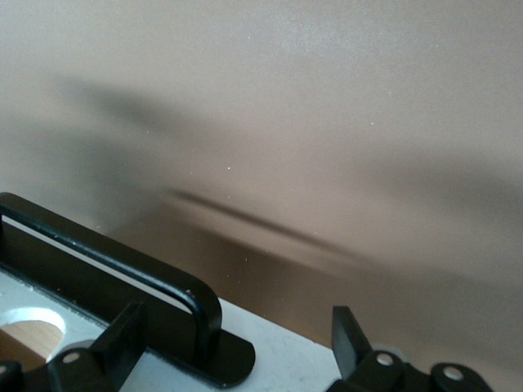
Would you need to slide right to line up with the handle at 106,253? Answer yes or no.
No.
